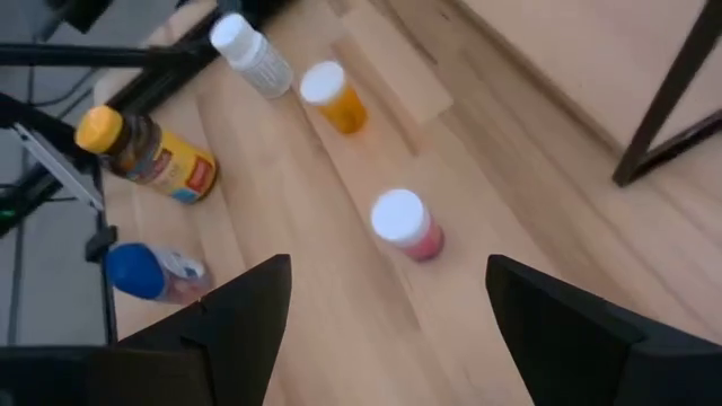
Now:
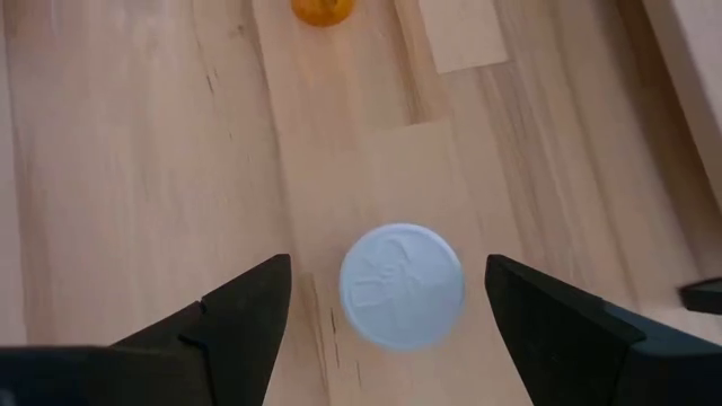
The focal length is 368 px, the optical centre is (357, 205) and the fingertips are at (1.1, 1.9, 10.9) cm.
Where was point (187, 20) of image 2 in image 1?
[292, 158]
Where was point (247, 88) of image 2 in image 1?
[328, 177]
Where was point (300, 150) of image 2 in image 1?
[363, 197]
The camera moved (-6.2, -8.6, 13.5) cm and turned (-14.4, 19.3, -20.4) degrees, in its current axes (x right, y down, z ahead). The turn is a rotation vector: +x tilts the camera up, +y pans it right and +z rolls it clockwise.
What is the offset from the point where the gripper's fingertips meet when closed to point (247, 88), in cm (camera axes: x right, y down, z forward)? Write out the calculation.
Same point in image 1: (328, 177)
Lens distortion: small
With the camera's turn undone = (328, 177) rotated by (14.4, -19.3, 20.4) degrees = (223, 40)
Parallax in y = 40 - 88 = -48 px
Pixels from centre = 40 - 205 = -165 px
Depth = (focal length * move down - pixels from centre * move ahead) / parallax = (368 * (-8.6) - (-165) * 13.5) / (-48) = (-3164.8 - (-2227.5)) / (-48) = -937.3 / (-48) = 19.5 cm
Right of the camera = (x - centre x) * depth / focal length = (247 - 357) * 19.5 / 368 = -5.8 cm
Down from the camera = (y - centre y) * depth / focal length = (88 - 205) * 19.5 / 368 = -6.2 cm
From the fingertips = (right, down, depth) - fingertips = (-5.8, -6.2, 19.5) - (1.1, 1.9, 10.9) = (-6.9, -8.1, 8.6) cm
Between the fingers? no
